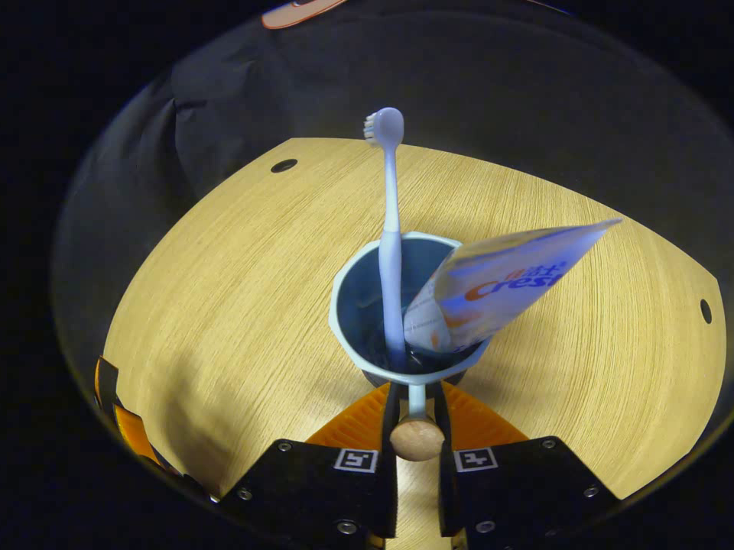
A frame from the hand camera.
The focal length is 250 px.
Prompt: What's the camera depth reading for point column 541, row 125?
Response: 9.1in

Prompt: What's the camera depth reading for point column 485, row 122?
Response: 11.3in

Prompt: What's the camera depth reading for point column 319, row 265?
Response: 13.6in

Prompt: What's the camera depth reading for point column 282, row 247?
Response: 15.0in

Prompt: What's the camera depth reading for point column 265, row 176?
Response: 20.2in

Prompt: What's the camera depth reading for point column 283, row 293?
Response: 13.0in

